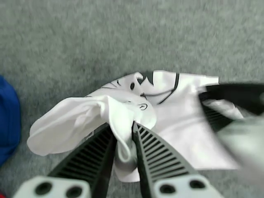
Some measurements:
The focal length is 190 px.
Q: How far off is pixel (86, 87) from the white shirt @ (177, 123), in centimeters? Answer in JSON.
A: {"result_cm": 14.2}
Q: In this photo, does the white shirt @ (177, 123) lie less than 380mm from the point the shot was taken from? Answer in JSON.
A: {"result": true}
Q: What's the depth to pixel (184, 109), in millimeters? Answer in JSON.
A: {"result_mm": 249}
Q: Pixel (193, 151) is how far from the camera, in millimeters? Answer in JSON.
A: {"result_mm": 227}
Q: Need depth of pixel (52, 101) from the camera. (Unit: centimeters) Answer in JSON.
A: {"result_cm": 27.3}
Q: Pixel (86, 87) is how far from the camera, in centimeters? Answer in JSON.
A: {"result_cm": 27.8}
